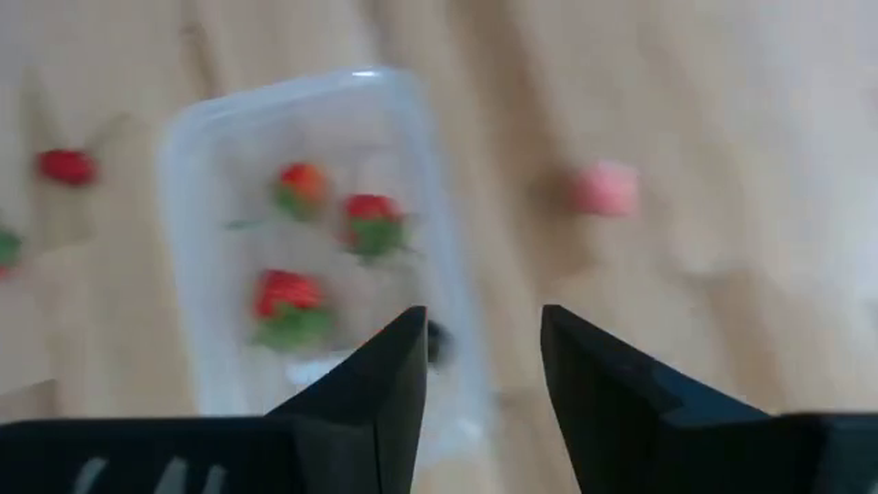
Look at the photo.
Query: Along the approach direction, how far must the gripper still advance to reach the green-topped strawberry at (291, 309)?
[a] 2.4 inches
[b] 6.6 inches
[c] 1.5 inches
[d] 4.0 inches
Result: d
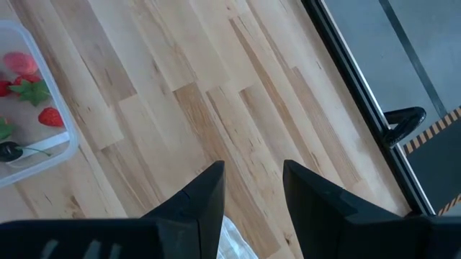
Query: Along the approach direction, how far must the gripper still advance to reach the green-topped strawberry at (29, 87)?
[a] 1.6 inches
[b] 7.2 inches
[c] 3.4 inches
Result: b
